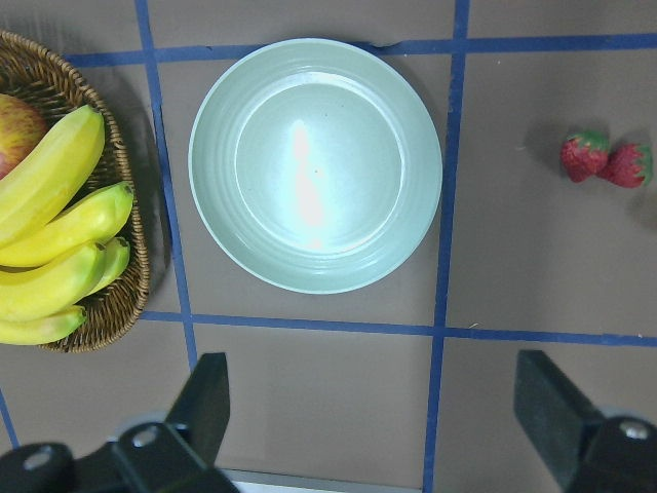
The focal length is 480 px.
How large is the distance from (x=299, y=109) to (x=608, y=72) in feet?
0.733

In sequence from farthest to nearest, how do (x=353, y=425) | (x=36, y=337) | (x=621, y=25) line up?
(x=353, y=425) → (x=36, y=337) → (x=621, y=25)

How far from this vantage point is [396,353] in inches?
17.52

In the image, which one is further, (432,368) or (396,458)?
(396,458)

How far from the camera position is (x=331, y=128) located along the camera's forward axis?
37.2 centimetres

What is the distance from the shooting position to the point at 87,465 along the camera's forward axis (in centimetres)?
9.8

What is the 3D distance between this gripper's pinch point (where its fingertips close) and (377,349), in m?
0.294

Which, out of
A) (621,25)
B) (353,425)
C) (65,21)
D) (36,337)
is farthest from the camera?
(353,425)

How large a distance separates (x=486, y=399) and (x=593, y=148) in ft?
0.802

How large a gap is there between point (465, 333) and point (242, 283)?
0.206 meters

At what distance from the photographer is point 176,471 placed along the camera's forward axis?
0.273 feet

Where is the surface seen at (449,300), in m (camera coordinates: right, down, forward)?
(0.098, 0.048, 0.418)

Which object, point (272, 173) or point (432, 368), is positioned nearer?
point (272, 173)

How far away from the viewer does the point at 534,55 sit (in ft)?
1.117

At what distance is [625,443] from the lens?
9.4 cm

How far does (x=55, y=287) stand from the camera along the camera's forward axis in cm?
37.4

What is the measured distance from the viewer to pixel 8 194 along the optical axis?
0.345m

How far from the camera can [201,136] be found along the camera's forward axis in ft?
1.227

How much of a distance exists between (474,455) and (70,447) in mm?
450

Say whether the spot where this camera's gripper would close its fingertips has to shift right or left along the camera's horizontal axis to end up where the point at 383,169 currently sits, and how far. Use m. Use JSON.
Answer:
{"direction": "right", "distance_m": 0.025}

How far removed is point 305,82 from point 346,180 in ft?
0.264

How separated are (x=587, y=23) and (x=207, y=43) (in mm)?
274

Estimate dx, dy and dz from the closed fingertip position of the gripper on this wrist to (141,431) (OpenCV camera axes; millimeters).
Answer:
(-52, 0, -61)

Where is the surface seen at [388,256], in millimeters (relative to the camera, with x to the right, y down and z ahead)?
(42, 9, 389)

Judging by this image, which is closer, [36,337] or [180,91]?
[180,91]

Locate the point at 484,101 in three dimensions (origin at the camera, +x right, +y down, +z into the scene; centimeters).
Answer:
(10.9, -10.6, 35.6)

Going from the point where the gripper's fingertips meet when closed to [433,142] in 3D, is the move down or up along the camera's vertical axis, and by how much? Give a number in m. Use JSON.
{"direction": "up", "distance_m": 0.113}
